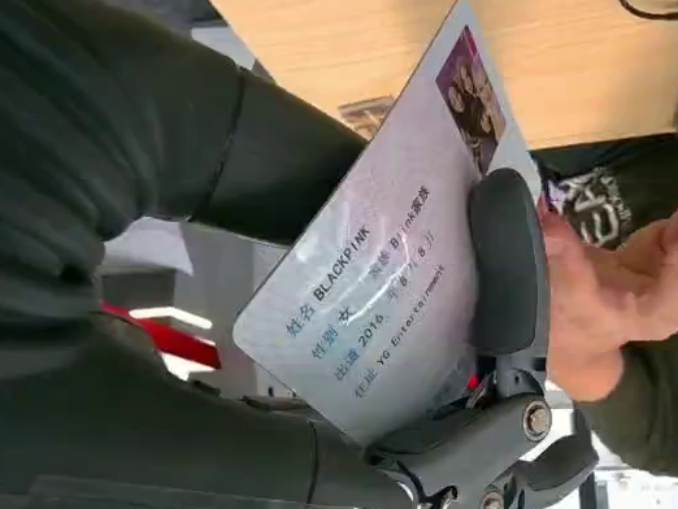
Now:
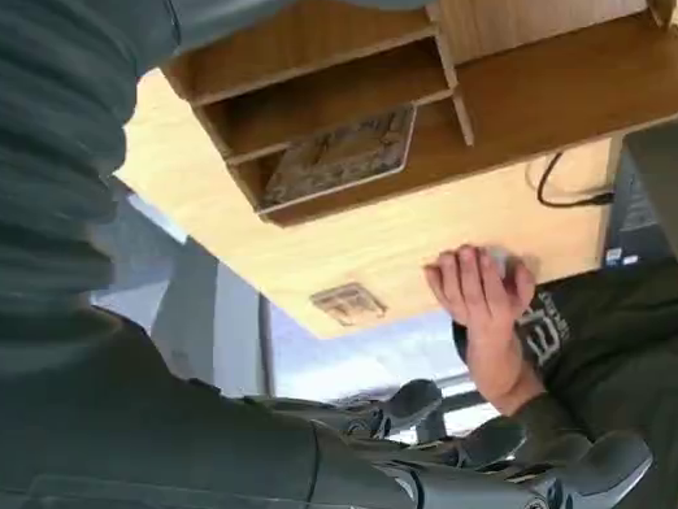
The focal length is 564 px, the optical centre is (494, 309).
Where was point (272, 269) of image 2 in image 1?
[291, 60]
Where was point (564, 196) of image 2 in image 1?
[652, 5]
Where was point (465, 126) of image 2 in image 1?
out of view
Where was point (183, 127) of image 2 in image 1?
out of view
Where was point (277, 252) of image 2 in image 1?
[298, 37]
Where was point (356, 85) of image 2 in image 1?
out of view
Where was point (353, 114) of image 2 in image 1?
out of view
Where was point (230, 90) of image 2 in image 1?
out of view
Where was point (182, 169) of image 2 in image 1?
out of view
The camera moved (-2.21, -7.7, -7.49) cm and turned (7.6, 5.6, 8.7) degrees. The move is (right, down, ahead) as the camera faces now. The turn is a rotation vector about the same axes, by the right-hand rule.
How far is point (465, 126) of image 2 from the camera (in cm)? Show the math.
Same point in image 1: out of view, so can't triangulate
Depth by eye: about 23.8 cm
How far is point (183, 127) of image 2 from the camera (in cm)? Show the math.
Same point in image 1: out of view, so can't triangulate
Depth by eye: about 36.0 cm
